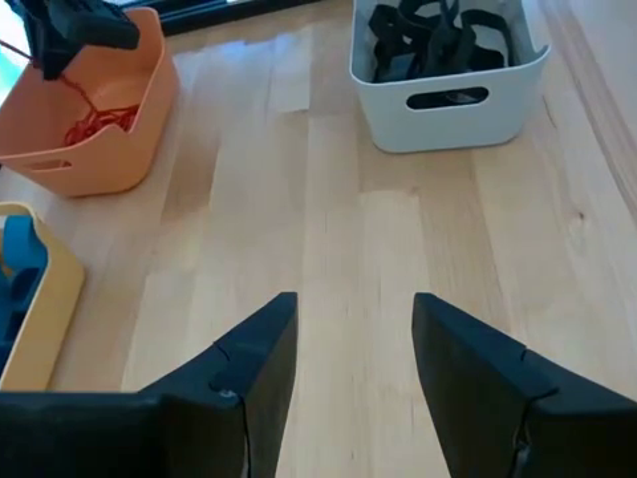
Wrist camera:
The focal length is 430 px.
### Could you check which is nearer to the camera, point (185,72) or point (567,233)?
point (567,233)

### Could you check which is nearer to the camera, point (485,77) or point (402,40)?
point (485,77)

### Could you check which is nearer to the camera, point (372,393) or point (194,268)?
point (372,393)

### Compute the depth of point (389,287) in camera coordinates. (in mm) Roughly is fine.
about 312 millimeters

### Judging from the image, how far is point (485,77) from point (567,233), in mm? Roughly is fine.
about 123 millimeters

